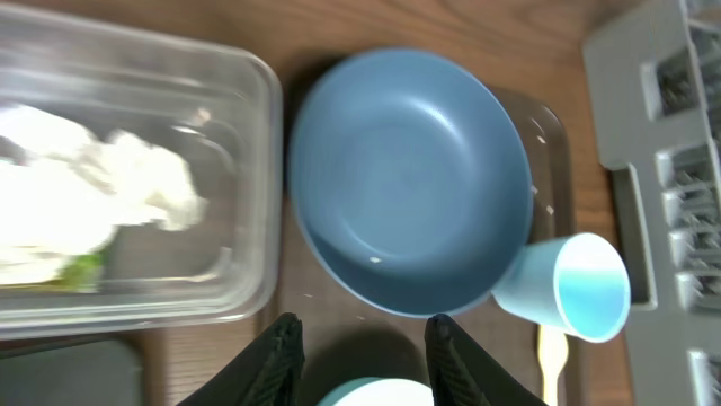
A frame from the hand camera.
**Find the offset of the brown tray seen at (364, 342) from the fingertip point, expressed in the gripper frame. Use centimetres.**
Right by 0 cm; down by 15 cm; forward by 14 cm

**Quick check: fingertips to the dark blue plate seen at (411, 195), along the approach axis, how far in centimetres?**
22 cm

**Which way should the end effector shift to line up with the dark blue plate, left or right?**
Right

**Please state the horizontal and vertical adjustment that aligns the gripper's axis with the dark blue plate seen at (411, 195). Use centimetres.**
Right by 4 cm; down by 6 cm

